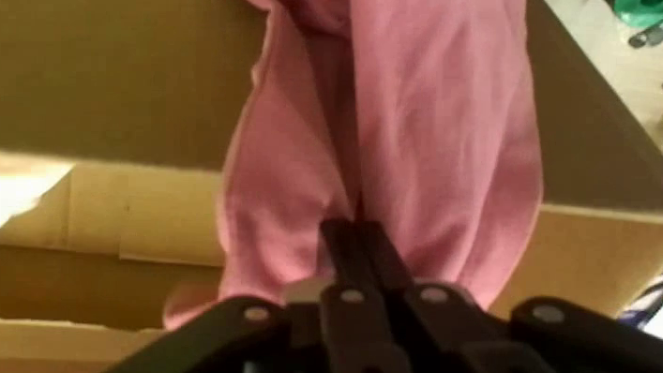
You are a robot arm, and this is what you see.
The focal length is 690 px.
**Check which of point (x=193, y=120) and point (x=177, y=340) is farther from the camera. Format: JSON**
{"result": "point (x=193, y=120)"}

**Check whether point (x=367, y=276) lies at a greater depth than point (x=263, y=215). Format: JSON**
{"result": false}

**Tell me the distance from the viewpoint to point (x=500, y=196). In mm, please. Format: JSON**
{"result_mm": 189}

